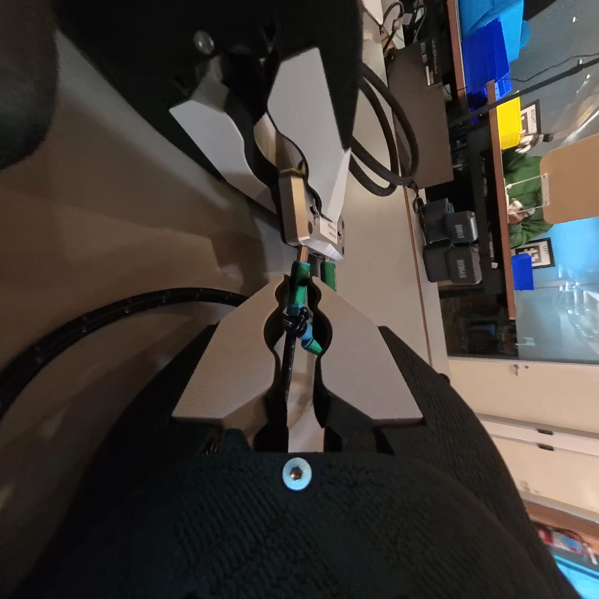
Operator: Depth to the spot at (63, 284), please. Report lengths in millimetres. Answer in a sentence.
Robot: The depth of the spot at (63, 284) is 88 mm.
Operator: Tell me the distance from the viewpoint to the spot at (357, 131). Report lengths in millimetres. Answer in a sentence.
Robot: In camera coordinates, the spot at (357, 131) has a depth of 299 mm.
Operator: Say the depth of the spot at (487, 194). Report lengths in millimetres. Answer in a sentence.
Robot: Seen from the camera, the spot at (487, 194) lies at a depth of 1391 mm.
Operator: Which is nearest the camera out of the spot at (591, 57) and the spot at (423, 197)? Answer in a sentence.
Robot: Between the spot at (423, 197) and the spot at (591, 57), the nearer to the camera turns out to be the spot at (423, 197).
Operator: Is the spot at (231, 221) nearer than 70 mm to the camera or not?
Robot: No
